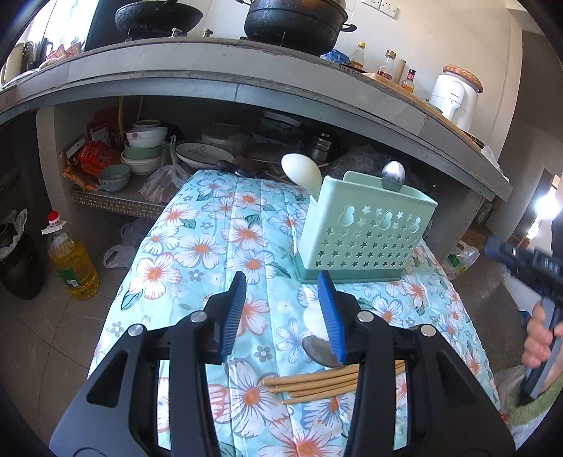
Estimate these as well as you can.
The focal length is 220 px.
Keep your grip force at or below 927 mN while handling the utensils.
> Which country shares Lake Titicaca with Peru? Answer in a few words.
Bolivia
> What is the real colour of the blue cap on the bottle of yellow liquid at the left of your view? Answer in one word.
Red
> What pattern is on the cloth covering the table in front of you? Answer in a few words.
Flowers on light blue
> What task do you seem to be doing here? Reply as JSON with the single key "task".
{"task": "putting utensils into a holder"}
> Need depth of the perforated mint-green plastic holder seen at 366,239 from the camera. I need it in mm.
263 millimeters
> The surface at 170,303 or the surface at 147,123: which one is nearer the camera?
The surface at 170,303
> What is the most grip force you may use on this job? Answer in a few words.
927 mN
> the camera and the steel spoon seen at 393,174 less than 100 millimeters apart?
Nope
